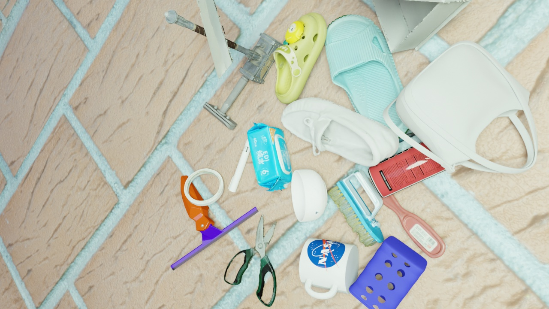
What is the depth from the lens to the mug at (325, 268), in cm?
74.6
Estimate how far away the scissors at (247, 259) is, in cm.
88.6
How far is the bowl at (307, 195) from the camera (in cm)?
77.9
